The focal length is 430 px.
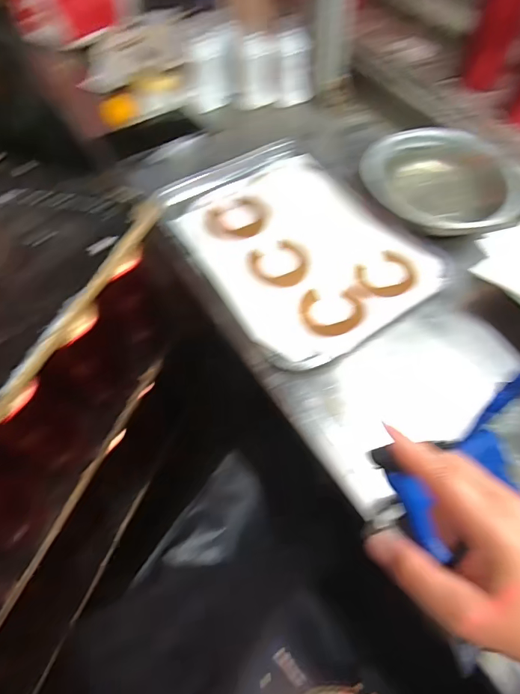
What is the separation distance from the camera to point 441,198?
1.910 ft

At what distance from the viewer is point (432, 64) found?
0.787 m

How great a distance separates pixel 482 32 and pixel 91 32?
723 mm

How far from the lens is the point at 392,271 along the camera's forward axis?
519 mm

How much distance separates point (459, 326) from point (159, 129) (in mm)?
561

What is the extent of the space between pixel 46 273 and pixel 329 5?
0.575 metres

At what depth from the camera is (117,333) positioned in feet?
1.942

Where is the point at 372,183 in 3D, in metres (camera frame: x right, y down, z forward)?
(0.155, -0.224, 0.566)

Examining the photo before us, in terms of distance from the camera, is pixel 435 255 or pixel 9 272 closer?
pixel 9 272

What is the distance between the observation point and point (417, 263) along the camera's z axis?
51.7 cm

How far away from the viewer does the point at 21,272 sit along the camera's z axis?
46.3 centimetres

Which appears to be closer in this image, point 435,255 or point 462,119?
point 435,255

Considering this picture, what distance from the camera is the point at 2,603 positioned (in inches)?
20.02

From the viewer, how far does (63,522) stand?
22.00 inches

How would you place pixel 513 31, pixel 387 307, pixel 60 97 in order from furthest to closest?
pixel 60 97 > pixel 513 31 > pixel 387 307

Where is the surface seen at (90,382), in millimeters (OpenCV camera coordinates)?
(-219, 46, 573)

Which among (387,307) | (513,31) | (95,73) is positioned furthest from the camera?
(95,73)

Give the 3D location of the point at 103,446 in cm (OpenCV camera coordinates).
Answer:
(-20.8, 13.2, 58.9)

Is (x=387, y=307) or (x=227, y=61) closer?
(x=387, y=307)

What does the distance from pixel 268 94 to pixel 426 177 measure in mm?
327

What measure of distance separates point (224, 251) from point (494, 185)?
0.373 m

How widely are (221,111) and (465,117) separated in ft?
1.368

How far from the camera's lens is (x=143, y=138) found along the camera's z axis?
694mm
